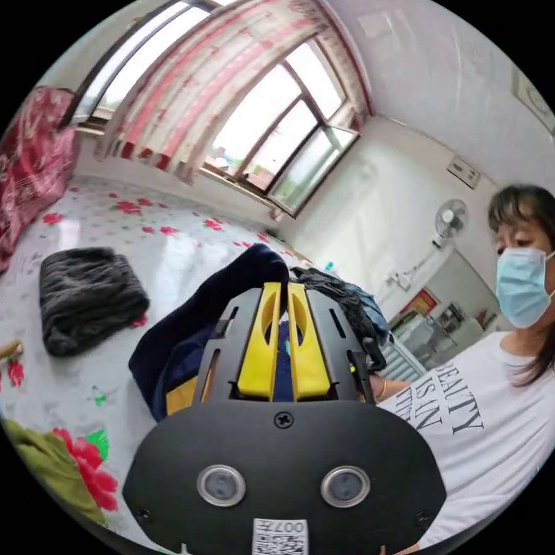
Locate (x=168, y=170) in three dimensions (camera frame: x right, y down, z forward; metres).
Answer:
(-1.005, -0.972, 1.256)

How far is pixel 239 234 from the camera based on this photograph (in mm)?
1882

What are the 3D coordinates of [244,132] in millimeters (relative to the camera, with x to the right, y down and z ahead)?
(-401, -1678, 1632)

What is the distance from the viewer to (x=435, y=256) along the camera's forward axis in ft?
5.42

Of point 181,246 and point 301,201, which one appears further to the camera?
point 301,201

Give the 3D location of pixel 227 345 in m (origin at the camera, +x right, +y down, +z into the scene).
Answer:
(-0.023, 0.031, 0.075)

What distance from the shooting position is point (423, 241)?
1731 millimetres

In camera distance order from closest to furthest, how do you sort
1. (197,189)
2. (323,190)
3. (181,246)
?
(181,246) → (197,189) → (323,190)

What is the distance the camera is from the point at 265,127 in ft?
5.57

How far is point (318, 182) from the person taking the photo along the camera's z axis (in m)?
2.18

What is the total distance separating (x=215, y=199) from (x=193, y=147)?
658 millimetres

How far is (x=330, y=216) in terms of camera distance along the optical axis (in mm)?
2387

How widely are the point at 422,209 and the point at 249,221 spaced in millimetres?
2379

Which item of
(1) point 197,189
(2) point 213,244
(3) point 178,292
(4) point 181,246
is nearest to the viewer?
(3) point 178,292

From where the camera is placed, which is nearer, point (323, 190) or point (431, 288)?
point (431, 288)

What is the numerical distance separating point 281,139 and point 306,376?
2.69 m

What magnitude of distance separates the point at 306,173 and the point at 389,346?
9.392 ft

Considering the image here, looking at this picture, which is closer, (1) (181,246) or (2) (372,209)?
(1) (181,246)

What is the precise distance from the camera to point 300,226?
265.0 centimetres

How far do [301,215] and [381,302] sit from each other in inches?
68.11

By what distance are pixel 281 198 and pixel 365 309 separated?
2029 mm

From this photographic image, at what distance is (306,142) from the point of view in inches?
82.99

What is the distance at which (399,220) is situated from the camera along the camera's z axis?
188.6 cm
